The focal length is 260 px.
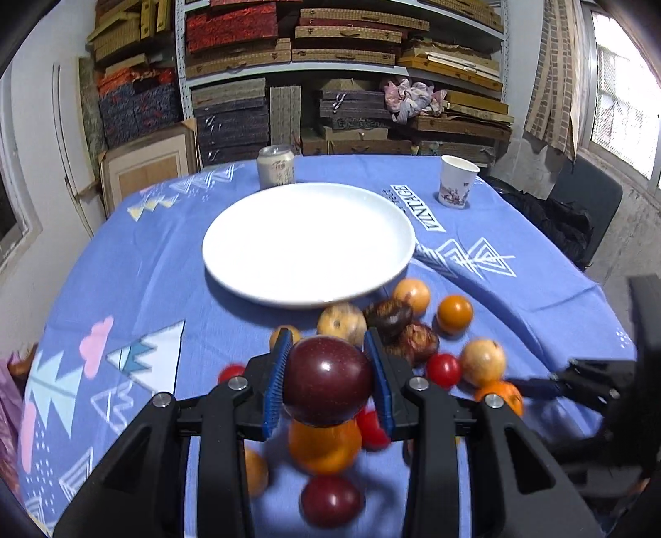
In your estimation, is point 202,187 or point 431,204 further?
point 202,187

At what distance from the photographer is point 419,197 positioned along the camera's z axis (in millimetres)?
441

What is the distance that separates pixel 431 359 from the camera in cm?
18.6

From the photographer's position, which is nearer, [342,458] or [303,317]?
[342,458]

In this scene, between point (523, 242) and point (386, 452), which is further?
point (523, 242)

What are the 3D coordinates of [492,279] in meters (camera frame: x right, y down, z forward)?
(0.206, 0.012, 0.278)

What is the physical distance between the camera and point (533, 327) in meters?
0.202

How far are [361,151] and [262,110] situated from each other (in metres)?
0.578

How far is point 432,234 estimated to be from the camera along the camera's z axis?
1.147 ft

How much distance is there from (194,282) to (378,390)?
0.265 m

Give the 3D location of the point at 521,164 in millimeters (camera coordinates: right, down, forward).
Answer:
(1264, -690, 1229)

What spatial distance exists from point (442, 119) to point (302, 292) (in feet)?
4.437

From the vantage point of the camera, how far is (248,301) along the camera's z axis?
256mm

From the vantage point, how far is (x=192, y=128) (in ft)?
3.266

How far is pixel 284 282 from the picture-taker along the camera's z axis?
26.8 cm

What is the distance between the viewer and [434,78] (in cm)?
104.0

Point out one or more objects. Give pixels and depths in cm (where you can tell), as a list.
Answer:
- paper cup (456,186): 38.6 cm
- dark chair (595,190)
- white plate (248,265): 28.5 cm
- blue patterned tablecloth (123,269): 28.8 cm
- drink can (276,165): 37.6 cm
- dark red plum (327,381): 8.4 cm

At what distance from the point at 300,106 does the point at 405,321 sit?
1.374 m
